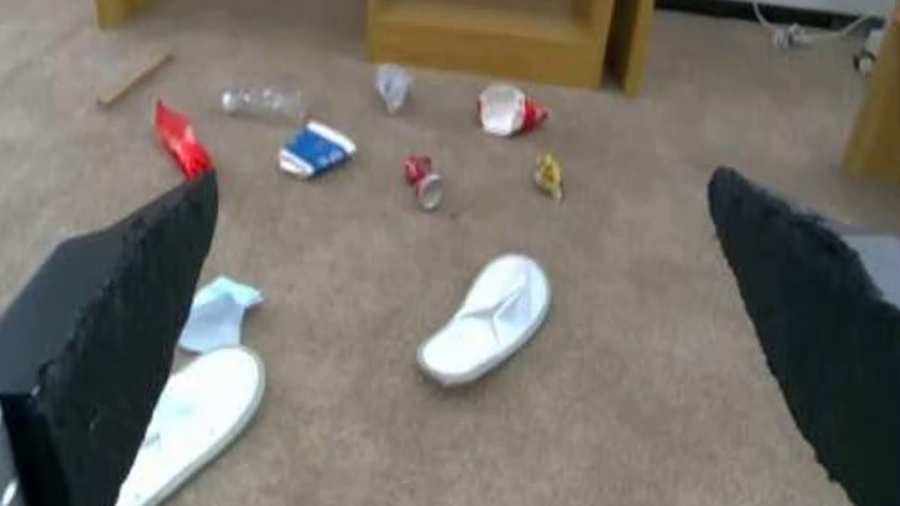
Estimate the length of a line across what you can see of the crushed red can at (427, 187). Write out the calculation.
True span ≈ 10.6 cm
Opposite edges: (411, 154), (437, 207)
Apparent span = √((437 − 411)² + (207 − 154)²) = 59 px
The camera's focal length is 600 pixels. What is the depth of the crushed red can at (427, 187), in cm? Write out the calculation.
Depth = focal length × true span ÷ apparent span = 600 × 10.6 ÷ 59 = 107.8 cm
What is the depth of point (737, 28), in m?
1.971
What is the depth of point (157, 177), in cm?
105.8
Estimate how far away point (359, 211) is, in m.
1.034
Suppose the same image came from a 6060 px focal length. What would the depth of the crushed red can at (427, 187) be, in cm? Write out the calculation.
Depth = focal length × true span ÷ apparent span = 6060 × 10.6 ÷ 59 = 1088.7 cm
